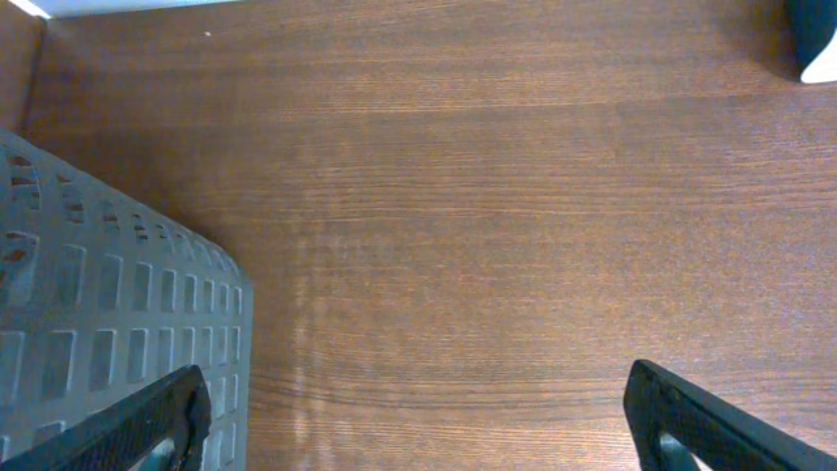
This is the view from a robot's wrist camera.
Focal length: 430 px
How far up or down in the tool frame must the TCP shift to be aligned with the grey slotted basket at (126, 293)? 2.0 inches down
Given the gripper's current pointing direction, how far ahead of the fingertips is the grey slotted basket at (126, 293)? 4.4 inches
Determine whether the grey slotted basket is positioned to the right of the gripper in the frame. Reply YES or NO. NO
